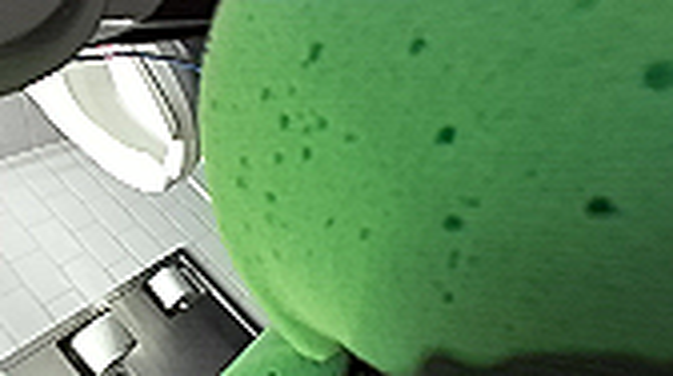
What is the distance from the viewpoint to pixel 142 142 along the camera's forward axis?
800 mm

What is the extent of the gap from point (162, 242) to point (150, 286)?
0.473 feet

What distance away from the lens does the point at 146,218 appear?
113.4 cm

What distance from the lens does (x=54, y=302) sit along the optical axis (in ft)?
3.05

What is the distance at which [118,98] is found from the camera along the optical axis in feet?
2.73

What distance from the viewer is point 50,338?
2.906 ft

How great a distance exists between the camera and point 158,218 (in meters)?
1.14

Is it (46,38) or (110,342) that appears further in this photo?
(110,342)

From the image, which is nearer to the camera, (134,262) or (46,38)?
(46,38)

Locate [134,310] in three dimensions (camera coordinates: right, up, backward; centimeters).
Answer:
(-54.1, -33.4, -97.7)

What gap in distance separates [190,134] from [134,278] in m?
0.58

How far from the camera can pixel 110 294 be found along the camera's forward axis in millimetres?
976

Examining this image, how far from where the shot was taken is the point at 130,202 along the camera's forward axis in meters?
1.15

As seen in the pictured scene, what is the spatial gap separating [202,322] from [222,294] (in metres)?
0.09

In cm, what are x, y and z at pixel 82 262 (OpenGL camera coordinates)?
(-71.0, -20.6, -100.9)

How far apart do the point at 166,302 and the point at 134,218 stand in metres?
0.31

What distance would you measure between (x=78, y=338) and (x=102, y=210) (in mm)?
391

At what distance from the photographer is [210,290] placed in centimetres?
105.4

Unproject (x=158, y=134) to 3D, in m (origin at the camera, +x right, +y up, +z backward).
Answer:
(-0.393, 0.134, -0.814)

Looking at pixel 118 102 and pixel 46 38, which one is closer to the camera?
pixel 46 38

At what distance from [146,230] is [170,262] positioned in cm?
13.9
